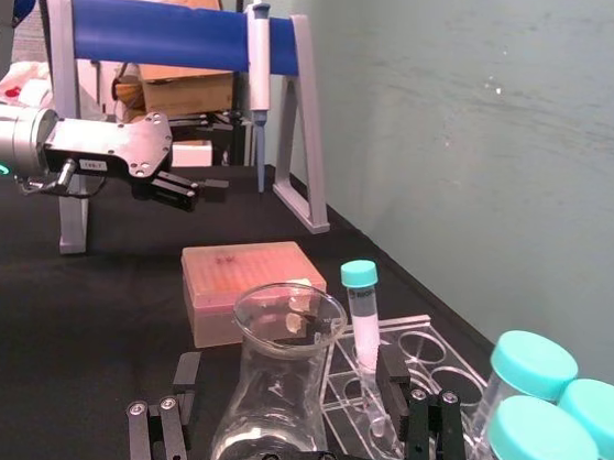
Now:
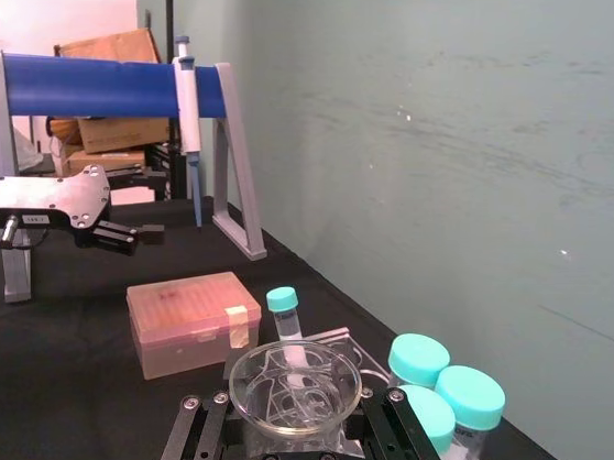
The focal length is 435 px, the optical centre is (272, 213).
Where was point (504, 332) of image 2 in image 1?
[592, 340]
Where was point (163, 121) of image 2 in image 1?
[226, 89]
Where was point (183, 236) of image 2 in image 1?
[242, 202]
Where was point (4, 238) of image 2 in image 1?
[60, 181]
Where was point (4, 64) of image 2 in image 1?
[73, 3]
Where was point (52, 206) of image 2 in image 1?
[111, 152]
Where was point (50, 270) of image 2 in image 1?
[106, 224]
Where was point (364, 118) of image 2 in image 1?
[445, 90]
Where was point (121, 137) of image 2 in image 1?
[183, 102]
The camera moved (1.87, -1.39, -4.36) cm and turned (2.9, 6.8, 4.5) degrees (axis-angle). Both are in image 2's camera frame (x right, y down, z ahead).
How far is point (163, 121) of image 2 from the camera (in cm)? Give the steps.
Match in image 1: (226, 89)
Lens distortion: small
Corrected for the turn = (226, 89) rotated by (-2.9, -6.8, -4.5) degrees = (165, 116)
Shift in y = 116 - 121 = -5 px, too small to triangulate
Depth ≈ 199.9 cm
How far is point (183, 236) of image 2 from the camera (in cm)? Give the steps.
Match in image 1: (242, 202)
Lens distortion: small
Corrected for the turn = (242, 202) rotated by (-2.9, -6.8, -4.5) degrees = (190, 229)
Shift in x = 190 - 183 = 7 px, too small to triangulate
Depth ≈ 71.4 cm
